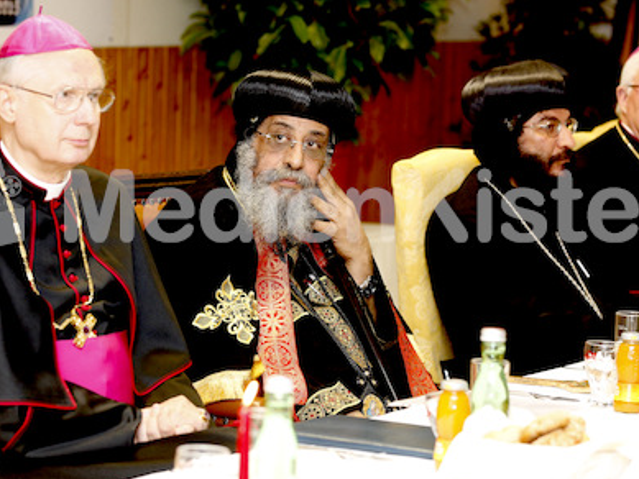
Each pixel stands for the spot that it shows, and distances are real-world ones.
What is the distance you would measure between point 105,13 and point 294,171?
7.97 ft

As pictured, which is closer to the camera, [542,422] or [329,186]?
[542,422]

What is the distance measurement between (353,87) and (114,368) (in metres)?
3.14

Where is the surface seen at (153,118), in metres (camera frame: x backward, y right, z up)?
(-6.46, -0.72, 0.52)

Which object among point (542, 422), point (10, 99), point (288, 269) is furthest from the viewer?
point (288, 269)

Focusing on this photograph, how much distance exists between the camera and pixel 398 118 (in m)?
8.08

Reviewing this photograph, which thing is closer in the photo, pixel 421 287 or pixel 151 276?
pixel 151 276

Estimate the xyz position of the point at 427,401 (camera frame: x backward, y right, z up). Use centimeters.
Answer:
(-264, 19, -28)

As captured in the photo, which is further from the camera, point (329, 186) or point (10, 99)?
point (329, 186)

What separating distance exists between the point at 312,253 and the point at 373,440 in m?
1.33

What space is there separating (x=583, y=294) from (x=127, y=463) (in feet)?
6.46

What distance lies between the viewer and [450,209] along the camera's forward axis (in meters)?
4.40

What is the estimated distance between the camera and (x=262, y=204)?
153 inches

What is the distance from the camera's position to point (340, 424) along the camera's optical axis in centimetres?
284

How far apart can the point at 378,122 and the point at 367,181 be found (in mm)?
322

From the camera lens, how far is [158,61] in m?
6.41

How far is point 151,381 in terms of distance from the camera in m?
3.42

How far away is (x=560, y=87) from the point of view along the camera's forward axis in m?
4.54

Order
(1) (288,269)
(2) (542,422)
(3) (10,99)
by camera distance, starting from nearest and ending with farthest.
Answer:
(2) (542,422) → (3) (10,99) → (1) (288,269)

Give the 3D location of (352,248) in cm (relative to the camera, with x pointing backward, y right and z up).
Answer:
(-401, 9, -2)

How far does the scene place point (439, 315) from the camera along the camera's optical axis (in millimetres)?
4402

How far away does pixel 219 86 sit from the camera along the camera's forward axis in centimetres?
636

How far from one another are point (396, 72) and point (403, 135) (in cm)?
162
